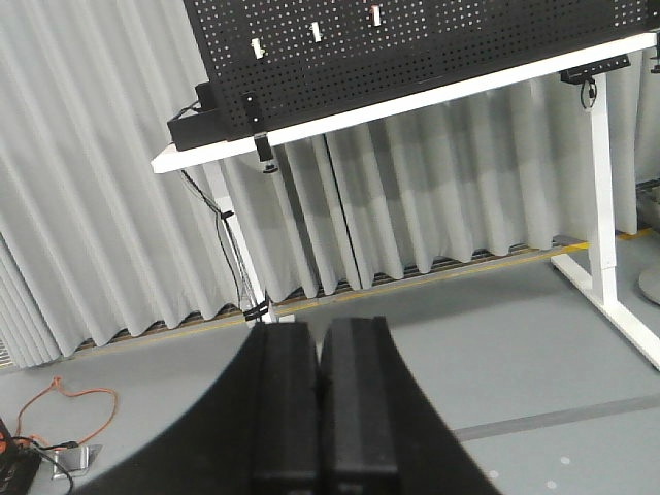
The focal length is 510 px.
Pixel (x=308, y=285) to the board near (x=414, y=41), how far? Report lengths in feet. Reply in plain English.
Best guess: 3.8 feet.
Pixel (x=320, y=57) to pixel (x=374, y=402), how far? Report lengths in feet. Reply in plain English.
Best guess: 3.5 feet.
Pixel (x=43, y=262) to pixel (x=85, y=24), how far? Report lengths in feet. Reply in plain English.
Best guess: 3.0 feet.
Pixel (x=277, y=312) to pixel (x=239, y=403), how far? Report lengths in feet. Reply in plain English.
Best guess: 6.5 feet.
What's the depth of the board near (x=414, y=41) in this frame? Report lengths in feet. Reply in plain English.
3.5 feet.
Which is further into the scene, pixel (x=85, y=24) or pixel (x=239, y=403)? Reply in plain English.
I'd go with pixel (x=85, y=24).
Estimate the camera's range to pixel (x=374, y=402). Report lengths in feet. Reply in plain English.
Around 0.3 feet.
